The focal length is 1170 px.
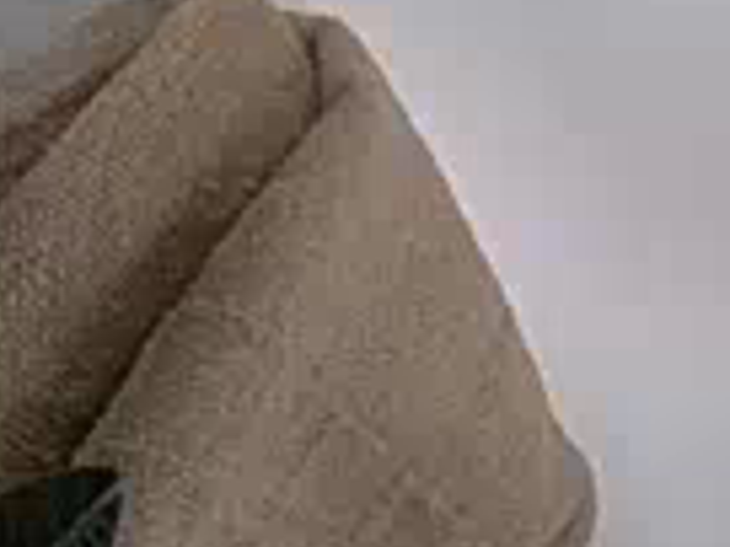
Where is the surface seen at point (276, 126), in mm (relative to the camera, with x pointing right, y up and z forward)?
(-19, 34, 276)

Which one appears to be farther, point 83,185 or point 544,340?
point 544,340

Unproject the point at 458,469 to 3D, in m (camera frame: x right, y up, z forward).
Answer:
(0.025, -0.051, 0.308)

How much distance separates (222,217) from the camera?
0.879 ft

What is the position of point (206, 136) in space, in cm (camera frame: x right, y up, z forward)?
(-3.3, 3.0, 26.3)

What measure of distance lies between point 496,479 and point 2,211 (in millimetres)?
150

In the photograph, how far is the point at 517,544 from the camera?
0.330 metres

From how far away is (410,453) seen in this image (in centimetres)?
29.7

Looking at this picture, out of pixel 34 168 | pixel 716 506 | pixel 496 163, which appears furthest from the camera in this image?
pixel 716 506

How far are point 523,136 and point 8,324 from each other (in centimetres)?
19.2

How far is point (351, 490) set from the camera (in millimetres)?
284

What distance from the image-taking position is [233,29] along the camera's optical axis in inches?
10.42

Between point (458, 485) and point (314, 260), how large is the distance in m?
0.081

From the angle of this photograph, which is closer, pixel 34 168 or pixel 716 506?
pixel 34 168

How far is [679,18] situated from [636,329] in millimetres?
124

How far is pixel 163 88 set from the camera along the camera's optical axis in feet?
0.837

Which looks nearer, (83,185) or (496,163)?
(83,185)

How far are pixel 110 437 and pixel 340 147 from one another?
3.16 inches

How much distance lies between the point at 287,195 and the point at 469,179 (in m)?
0.107

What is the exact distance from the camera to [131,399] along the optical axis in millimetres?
247

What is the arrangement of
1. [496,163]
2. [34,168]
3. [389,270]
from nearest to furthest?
[34,168] < [389,270] < [496,163]

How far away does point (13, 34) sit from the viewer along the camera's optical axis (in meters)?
0.261

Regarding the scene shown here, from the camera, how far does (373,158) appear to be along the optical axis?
0.277 m
